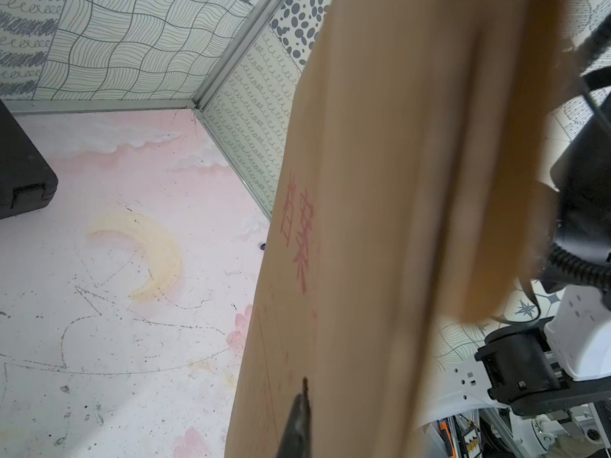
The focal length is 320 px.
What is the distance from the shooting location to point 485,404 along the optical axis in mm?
402

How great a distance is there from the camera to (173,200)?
631 mm

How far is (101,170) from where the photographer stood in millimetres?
553

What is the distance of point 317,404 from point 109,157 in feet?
2.07

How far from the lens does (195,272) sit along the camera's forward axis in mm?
586

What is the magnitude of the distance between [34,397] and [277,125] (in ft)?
2.21

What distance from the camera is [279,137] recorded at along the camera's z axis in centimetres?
83.2

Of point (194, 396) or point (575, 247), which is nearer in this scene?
point (575, 247)

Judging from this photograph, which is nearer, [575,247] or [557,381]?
[575,247]

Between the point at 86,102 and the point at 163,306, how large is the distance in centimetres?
40.3

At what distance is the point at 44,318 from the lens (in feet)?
1.31

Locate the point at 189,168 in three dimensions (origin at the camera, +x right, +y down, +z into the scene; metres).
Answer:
(-0.255, -0.125, 0.708)

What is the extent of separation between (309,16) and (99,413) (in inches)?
30.48

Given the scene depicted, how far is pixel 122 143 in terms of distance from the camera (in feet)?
2.01

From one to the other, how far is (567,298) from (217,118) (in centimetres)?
85.4

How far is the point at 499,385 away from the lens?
0.39 meters

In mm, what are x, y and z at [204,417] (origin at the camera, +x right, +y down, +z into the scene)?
(-150, 262, 472)

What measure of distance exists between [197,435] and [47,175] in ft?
1.27

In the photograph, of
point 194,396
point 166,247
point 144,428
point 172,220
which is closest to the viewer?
point 144,428

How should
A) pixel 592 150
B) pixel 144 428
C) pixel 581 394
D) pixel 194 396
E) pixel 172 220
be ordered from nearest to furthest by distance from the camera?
pixel 592 150, pixel 581 394, pixel 144 428, pixel 194 396, pixel 172 220

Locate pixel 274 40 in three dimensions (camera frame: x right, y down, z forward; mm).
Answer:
(-74, -421, 762)

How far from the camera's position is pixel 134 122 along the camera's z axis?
0.66 m

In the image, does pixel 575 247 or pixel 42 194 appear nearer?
pixel 575 247
